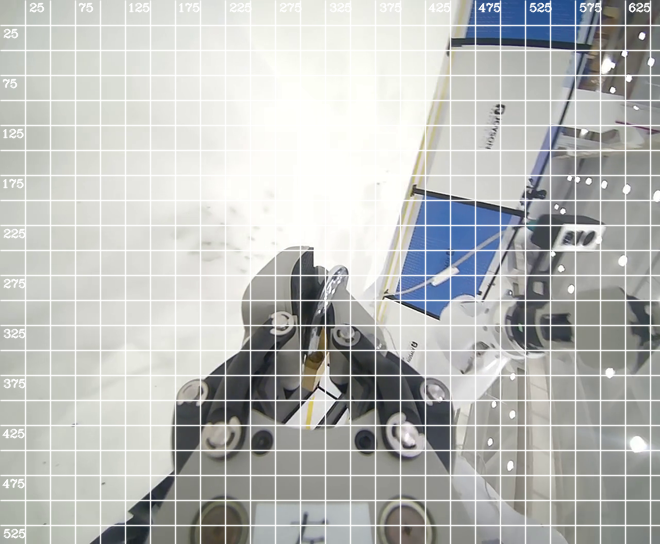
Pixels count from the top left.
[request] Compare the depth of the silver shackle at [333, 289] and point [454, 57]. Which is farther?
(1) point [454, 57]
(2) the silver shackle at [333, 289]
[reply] (1) point [454, 57]
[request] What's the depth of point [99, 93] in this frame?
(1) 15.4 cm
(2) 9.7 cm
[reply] (2) 9.7 cm
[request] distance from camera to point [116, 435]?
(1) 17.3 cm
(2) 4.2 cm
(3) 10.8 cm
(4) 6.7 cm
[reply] (1) 17.3 cm
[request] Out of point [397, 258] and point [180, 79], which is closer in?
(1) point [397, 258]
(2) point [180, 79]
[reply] (2) point [180, 79]
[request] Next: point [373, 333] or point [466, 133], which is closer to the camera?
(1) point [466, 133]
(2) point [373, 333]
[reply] (2) point [373, 333]
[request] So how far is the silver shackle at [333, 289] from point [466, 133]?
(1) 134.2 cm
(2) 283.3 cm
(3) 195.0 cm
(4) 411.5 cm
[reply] (2) 283.3 cm
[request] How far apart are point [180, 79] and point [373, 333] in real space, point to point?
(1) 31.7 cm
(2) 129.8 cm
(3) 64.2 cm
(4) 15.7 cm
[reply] (4) 15.7 cm
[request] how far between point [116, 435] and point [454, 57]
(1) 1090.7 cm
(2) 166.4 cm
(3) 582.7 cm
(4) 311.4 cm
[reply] (4) 311.4 cm
